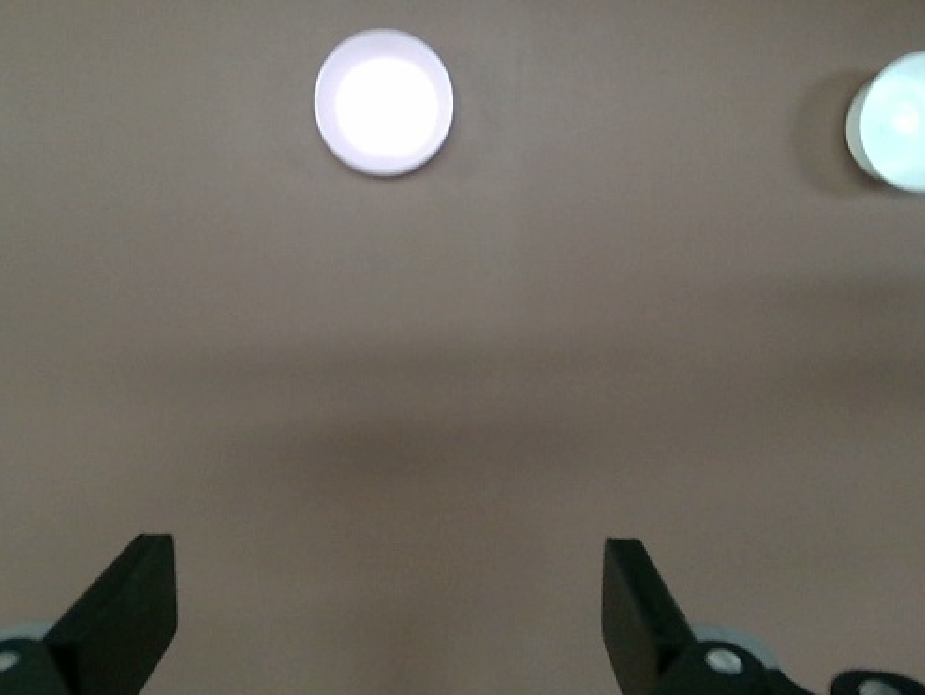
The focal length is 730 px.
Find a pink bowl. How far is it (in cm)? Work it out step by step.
Pixel: (386, 102)
Opposite edges: (383, 29), (383, 177)
Apparent size = 177 - 29 = 148 px
Real size: about 12.2 cm
Distance from the camera = focal length * real size / apparent size = 730 * 12.2 / 148 = 60.2 cm
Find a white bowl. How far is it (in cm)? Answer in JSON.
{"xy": [920, 120], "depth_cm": 62.9}
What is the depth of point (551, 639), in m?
0.66
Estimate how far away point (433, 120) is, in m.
0.61
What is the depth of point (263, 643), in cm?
65.5
